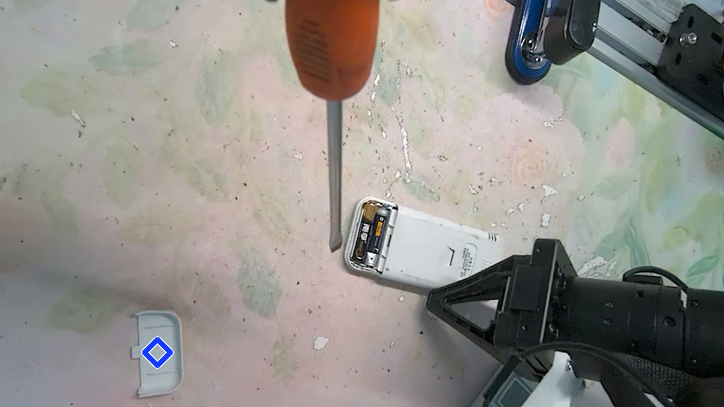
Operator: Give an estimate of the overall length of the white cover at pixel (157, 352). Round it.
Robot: 6 centimetres.
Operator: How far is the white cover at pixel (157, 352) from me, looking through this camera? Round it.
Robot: 29 centimetres.
